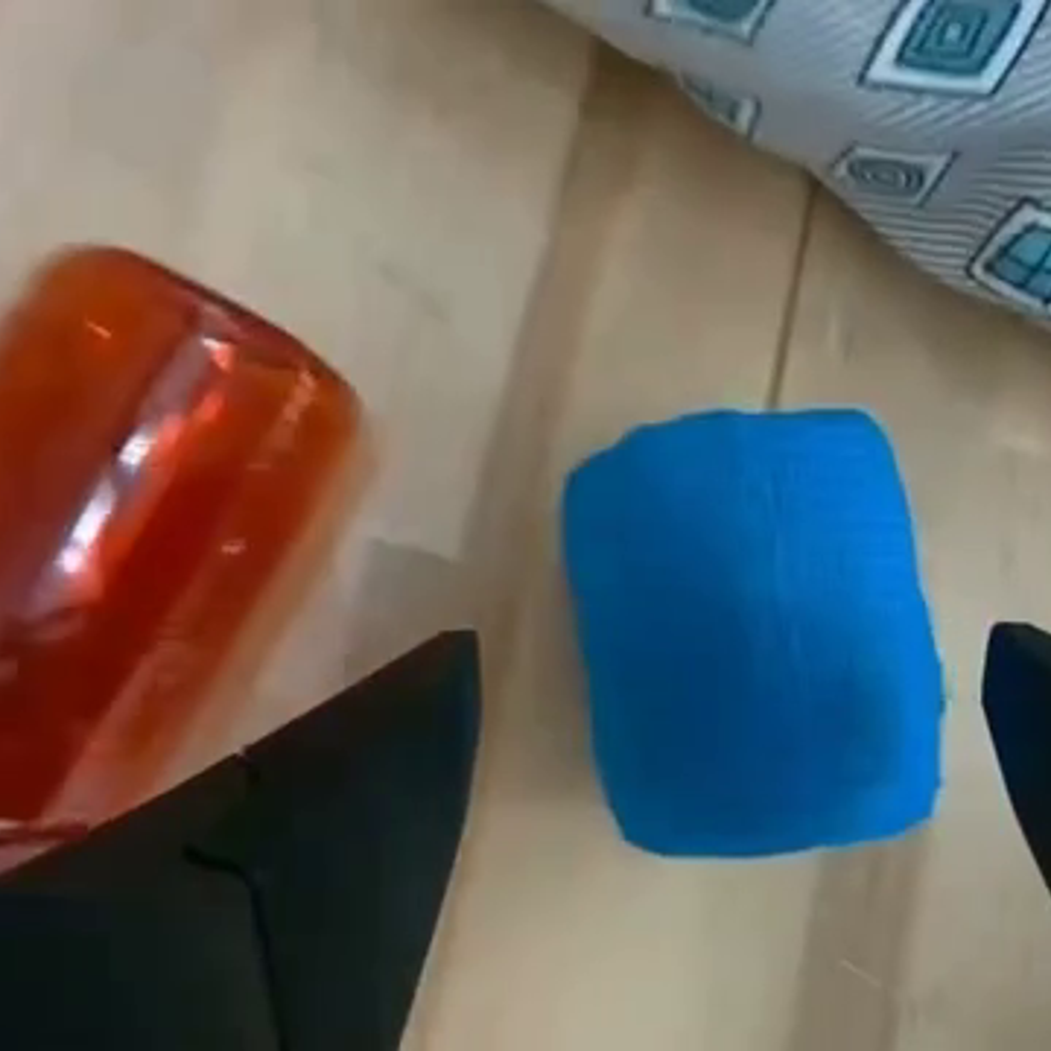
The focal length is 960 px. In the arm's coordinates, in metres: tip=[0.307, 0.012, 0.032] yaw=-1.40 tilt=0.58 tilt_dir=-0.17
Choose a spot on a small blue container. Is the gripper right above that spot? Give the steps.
Small blue container: at (754, 632)
Going straight down, the gripper lands at: (748, 683)
Gap right in the picture ≈ 0.000 m
Gap up in the picture ≈ 0.006 m
Picture right, in the arm's axes = (cos(yaw), sin(yaw)) = (cos(-1.40), sin(-1.40)) = (0.170, -0.985)
Picture up, in the arm's axes = (-sin(yaw), cos(yaw)) = (0.985, 0.170)
Move = gap right × picture right + gap up × picture up = 0.000 × (0.170, -0.985) + 0.006 × (0.985, 0.170) = (0.006, 0.001) m
New position = tip + move = (0.307, 0.012) + (0.006, 0.001) = (0.313, 0.013) m
Length of the move = √(0.006² + 0.001²) = 0.006 m
Lined up (within 0.02 m)? 0.006 < 0.02, so yes
